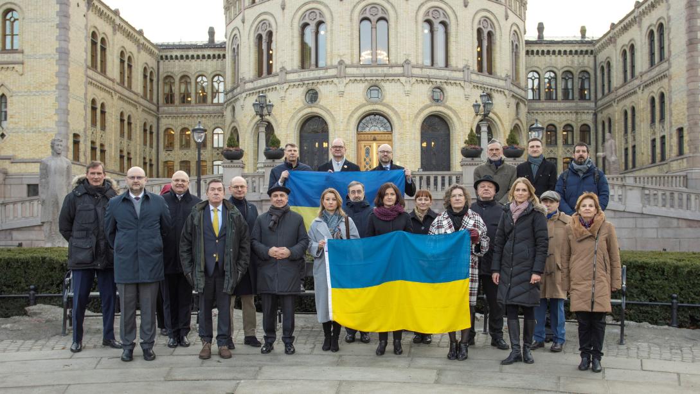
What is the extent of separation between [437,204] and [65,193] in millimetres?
11863

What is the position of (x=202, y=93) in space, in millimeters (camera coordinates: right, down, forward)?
(-11459, -8021, 50312)

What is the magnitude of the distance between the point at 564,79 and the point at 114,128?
3297cm

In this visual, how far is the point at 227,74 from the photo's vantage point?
44250 mm

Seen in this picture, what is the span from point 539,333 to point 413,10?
1210 inches

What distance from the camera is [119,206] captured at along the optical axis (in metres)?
8.33

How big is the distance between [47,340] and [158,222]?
8.47ft

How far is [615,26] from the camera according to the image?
44.9 m

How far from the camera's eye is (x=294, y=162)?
1134 centimetres

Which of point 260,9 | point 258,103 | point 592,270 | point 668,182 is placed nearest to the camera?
point 592,270

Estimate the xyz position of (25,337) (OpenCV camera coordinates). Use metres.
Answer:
(-4.65, 2.01, 9.29)

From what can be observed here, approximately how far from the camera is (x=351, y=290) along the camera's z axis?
342 inches

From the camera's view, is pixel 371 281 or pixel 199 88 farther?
pixel 199 88

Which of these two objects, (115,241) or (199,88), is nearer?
(115,241)

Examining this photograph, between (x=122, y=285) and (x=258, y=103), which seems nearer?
(x=122, y=285)

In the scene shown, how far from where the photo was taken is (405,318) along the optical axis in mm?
8453

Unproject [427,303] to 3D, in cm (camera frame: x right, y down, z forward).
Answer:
(100, 137, 841)

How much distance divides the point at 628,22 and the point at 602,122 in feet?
26.2

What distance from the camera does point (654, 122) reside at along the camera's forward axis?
39219 millimetres

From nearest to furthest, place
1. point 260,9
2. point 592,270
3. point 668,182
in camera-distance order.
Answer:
point 592,270, point 668,182, point 260,9

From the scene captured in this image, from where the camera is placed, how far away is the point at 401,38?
36.9m

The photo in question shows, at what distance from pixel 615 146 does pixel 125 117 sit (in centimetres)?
3151

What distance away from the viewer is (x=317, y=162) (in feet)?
124
